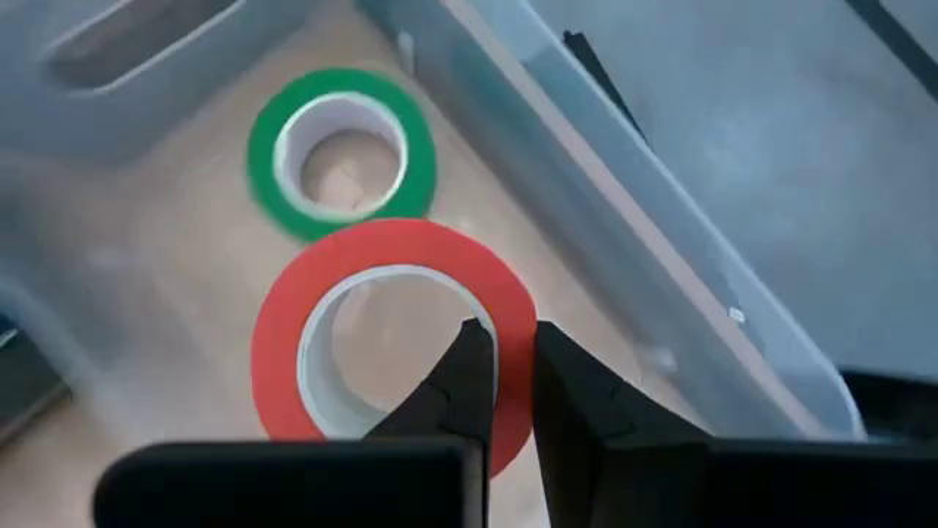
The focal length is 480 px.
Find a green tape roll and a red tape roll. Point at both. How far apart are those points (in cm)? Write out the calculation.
Green tape roll: pixel (337, 100), depth ≈ 15.4 cm
Red tape roll: pixel (386, 242), depth ≈ 10.0 cm
Difference in the image plane ≈ 5.4 cm
Depth difference = 15.4 - 10.0 = 5.4 cm
Total distance = √(difference in the image plane² + depth difference²) = √(5.4² + 5.4²) = 7.6 cm
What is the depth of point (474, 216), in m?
0.182
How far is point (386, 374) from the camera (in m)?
0.173
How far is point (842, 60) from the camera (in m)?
0.208
